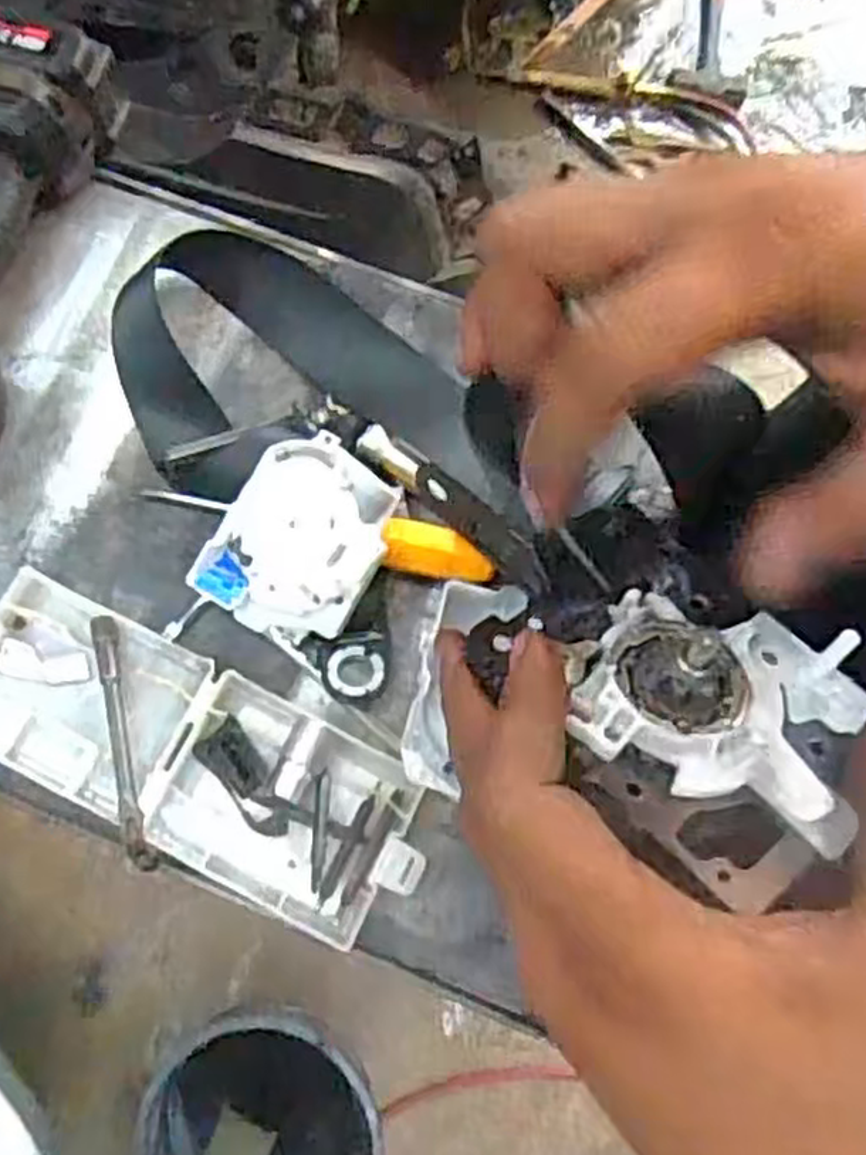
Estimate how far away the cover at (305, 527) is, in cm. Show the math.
Edge pixels: (353, 456), (247, 628)
Physical size ~ 9.6 cm
Size in the image = sqrt((353 - 247)**2 + (628 - 456)**2) = 202 px
Focal length ~ 960 px
Depth = focal length * physical size / size in the image = 960 * 9.6 / 202 = 45.6 cm
